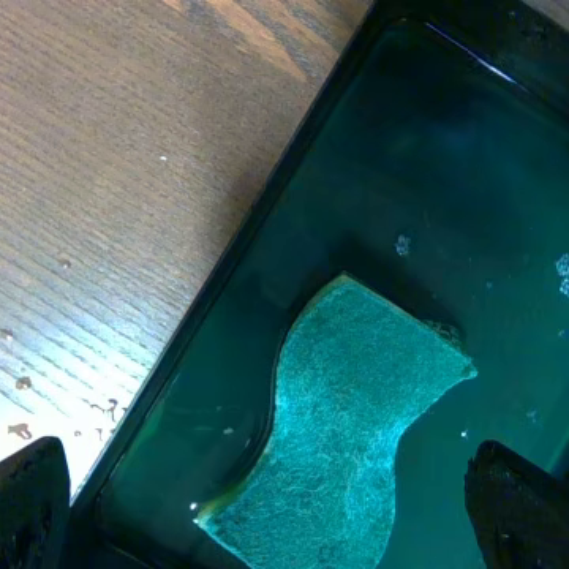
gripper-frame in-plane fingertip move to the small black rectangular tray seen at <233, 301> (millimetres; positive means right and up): (-15, -31)
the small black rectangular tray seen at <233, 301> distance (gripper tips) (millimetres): 129
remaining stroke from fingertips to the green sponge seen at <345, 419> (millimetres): 85
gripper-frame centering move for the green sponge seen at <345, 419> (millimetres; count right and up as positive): (+30, -62)
